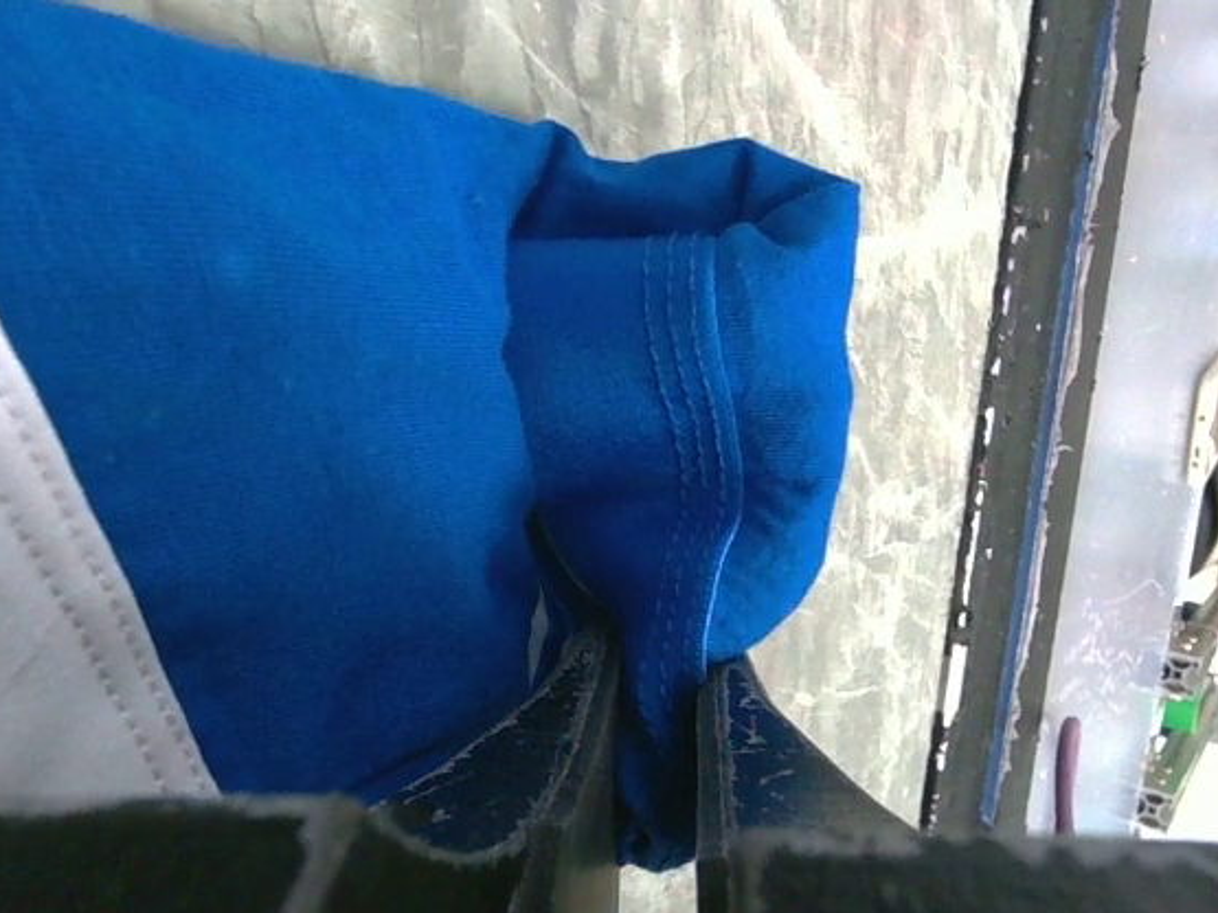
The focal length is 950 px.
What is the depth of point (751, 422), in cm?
11.8
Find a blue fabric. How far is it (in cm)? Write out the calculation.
Position in the image: (393, 328)
Opposite edges: (214, 773), (352, 80)
Apparent size = √((352 - 214)² + (773 - 80)²) = 707 px
Actual size ≈ 7.1 cm
Depth = focal length × actual size / apparent size = 950 × 7.1 / 707 = 9.5 cm
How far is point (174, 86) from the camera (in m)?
0.080
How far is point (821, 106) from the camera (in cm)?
19.8
